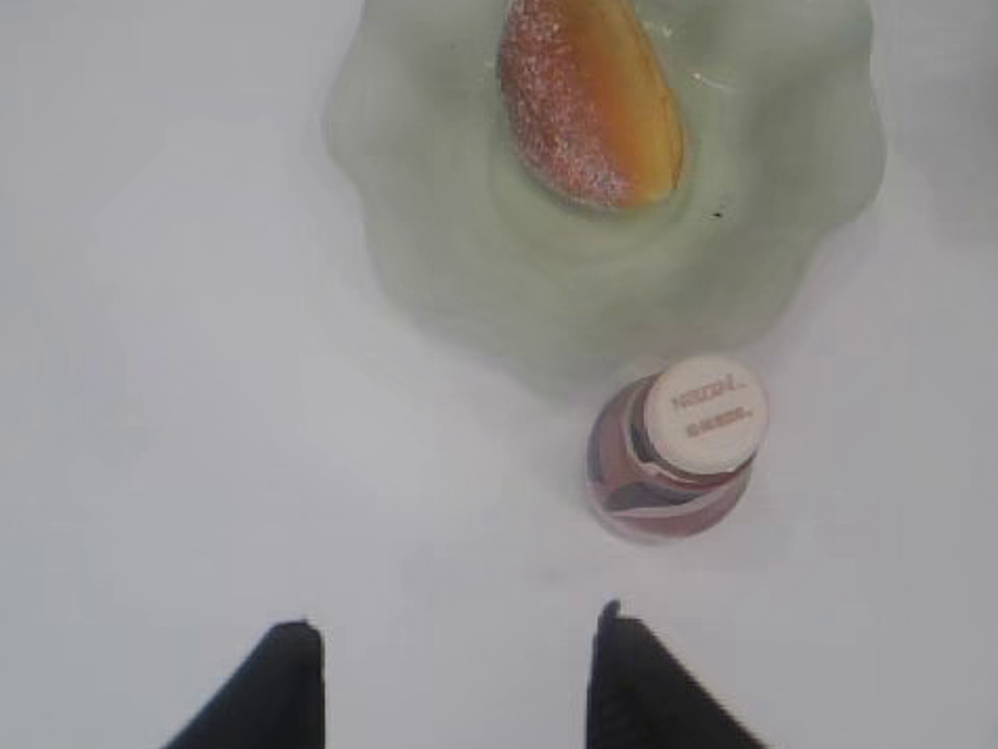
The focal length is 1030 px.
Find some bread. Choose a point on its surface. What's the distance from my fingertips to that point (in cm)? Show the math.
Where the fingertips would meet: at (455, 695), depth ≈ 12.0 cm
Bread: at (590, 105), depth ≈ 40.2 cm
Forward = object depth - fingertip depth = 40.2 - 12.0 = 28.2 cm
Right of the fingertips ≈ 5.8 cm
Down from the fingertips ≈ -15.5 cm
Distance = √(forward² + right² + down²) = √(28.2² + 5.8² + (-15.5)²) = 32.7 cm
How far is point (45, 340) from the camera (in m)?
0.475
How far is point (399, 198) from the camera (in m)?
0.428
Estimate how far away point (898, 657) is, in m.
0.414
